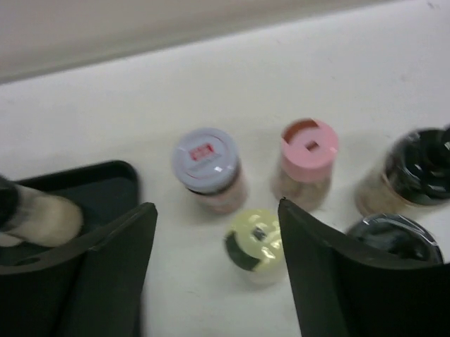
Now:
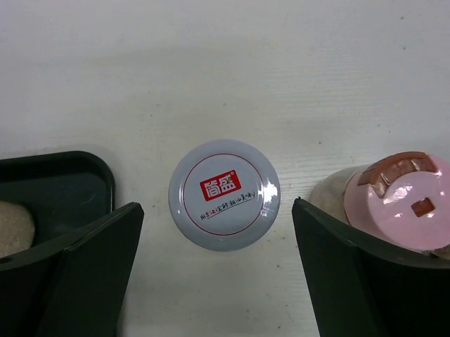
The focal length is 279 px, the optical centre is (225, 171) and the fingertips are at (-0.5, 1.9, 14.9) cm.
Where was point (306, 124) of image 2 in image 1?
[270, 131]
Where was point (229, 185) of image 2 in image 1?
[206, 151]
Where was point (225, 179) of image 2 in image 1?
[203, 148]
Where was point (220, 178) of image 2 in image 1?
[201, 147]
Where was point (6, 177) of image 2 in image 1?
[63, 186]
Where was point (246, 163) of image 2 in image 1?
[216, 138]
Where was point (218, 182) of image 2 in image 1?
[199, 150]
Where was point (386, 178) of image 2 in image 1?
[291, 134]
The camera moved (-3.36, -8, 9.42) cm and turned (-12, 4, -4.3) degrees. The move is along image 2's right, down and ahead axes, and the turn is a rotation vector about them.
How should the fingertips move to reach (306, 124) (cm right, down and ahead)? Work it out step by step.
Match in image 1: (270, 131)
Lens distortion: small
With the camera's turn undone = (270, 131) rotated by (12, -4, 4.3) degrees = (257, 72)
Parallax in y = 72 - 124 = -52 px
Pixels from centre = 72 - 171 = -99 px
Depth = (focal length * move down - pixels from centre * move ahead) / parallax = (279 * (-8) - (-99) * 9.42) / (-52) = (-2232 - (-932.58)) / (-52) = -1299.42 / (-52) = 25.0 cm
Right of the camera = (x - centre x) * depth / focal length = (306 - 225) * 25.0 / 279 = 7.3 cm
Down from the camera = (y - centre y) * depth / focal length = (124 - 171) * 25.0 / 279 = -4.2 cm
From the fingertips = (right, down, depth) - fingertips = (7.3, -4.2, 25.0) - (-0.5, 1.9, 14.9) = (7.8, -6.1, 10.1) cm
Between the fingers? no
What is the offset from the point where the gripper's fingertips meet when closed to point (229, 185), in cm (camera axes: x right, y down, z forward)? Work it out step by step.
Match in image 1: (206, 151)
Lens distortion: small
With the camera's turn undone = (206, 151) rotated by (12, -4, 4.3) degrees = (189, 88)
Parallax in y = 88 - 185 = -97 px
Pixels from centre = 88 - 171 = -83 px
Depth = (focal length * move down - pixels from centre * move ahead) / parallax = (279 * (-8) - (-83) * 9.42) / (-97) = (-2232 - (-781.86)) / (-97) = -1450.14 / (-97) = 14.9 cm
Right of the camera = (x - centre x) * depth / focal length = (229 - 225) * 14.9 / 279 = 0.2 cm
Down from the camera = (y - centre y) * depth / focal length = (185 - 171) * 14.9 / 279 = 0.7 cm
From the fingertips = (right, down, depth) - fingertips = (0.2, 0.7, 14.9) - (-0.5, 1.9, 14.9) = (0.7, -1.2, 0.0) cm
Between the fingers? maybe
